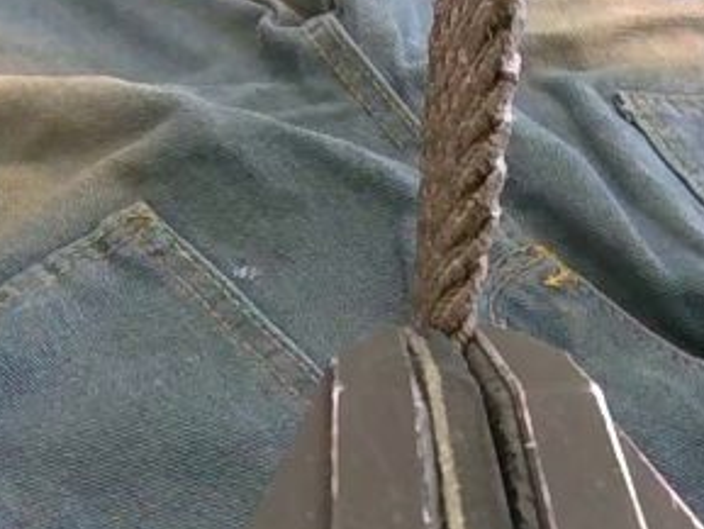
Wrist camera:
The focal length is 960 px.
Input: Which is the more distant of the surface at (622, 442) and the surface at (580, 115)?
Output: I think the surface at (580, 115).
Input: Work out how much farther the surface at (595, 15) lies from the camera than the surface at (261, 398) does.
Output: Estimated 16.8 cm.
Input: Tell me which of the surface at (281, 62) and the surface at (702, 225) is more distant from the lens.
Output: The surface at (281, 62) is deeper.
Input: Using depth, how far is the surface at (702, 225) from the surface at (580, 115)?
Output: The distance is about 6.5 cm.
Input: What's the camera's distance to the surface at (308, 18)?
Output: It's 36.0 cm away.
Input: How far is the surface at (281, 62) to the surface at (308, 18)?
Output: ~4.0 cm
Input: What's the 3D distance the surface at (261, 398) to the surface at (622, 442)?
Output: Straight line: 15.5 cm.
